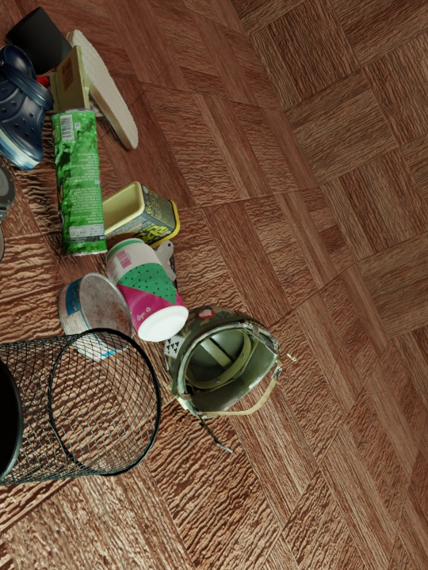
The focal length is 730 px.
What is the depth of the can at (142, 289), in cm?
119.9
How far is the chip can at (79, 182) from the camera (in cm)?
112.6
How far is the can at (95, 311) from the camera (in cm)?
111.3
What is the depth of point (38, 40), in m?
1.264
